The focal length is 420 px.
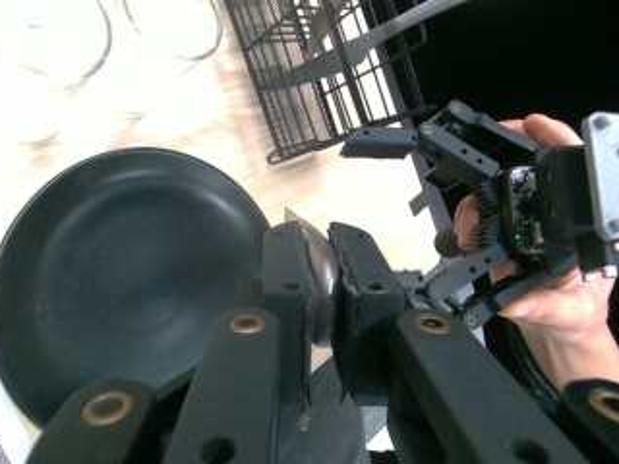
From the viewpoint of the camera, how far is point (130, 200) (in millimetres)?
296

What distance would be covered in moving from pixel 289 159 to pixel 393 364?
0.33 m

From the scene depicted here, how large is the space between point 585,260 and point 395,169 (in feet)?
1.18

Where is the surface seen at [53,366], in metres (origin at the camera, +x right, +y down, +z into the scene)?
(-0.160, 0.084, 0.248)

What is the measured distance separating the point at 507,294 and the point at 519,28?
63.9cm

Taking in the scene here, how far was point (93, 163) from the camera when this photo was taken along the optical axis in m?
0.27

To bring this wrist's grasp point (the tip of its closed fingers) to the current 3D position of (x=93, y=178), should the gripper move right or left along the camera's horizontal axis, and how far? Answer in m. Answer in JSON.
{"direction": "left", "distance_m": 0.144}

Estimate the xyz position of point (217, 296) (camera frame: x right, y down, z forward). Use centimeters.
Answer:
(-7.5, 5.3, 33.7)

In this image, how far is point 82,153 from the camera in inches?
11.52

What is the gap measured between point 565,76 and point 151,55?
690mm

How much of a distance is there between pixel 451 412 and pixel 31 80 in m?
0.22

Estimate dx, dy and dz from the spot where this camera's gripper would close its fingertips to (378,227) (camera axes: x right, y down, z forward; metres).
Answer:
(0.082, -0.013, 0.402)

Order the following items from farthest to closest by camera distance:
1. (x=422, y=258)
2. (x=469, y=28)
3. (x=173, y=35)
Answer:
(x=469, y=28), (x=422, y=258), (x=173, y=35)

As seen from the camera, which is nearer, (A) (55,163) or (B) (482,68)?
(A) (55,163)

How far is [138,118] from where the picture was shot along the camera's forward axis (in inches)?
12.80

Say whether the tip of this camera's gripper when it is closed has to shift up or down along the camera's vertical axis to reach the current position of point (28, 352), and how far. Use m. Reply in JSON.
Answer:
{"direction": "down", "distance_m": 0.065}

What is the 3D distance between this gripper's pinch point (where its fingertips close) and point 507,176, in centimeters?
16.4

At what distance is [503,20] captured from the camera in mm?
711

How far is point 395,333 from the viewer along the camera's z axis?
7.4 cm

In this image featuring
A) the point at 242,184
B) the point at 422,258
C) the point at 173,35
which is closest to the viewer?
the point at 173,35

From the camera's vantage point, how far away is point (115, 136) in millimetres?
311

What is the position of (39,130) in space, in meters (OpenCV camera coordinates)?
(-0.187, -0.070, 0.273)

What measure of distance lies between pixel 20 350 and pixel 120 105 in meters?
0.18

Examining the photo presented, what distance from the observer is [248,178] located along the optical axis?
0.39m

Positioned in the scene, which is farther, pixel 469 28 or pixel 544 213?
pixel 469 28

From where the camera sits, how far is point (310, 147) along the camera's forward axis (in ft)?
1.26

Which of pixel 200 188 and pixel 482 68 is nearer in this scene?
pixel 200 188
